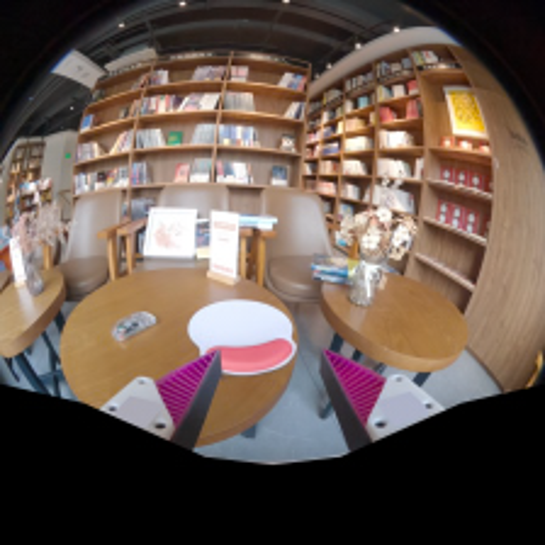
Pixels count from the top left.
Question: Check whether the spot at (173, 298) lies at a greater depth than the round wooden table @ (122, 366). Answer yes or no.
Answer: Yes.

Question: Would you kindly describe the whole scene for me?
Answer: This looks like a bookshop or reading area, with tall wooden shelves full of books along the walls. In front of them are brown chairs and several wooden tables holding signs, flowers and other items. Two gripper fingers with pink ridged inner surfaces reach in from the bottom of the picture.

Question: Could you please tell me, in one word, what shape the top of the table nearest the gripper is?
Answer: Round.

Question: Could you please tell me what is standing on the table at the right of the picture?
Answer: It is a clear vase holding pale, dried-looking flowers.

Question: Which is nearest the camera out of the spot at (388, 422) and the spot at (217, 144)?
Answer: spot at (388, 422)

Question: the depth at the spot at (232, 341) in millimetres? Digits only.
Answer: 415

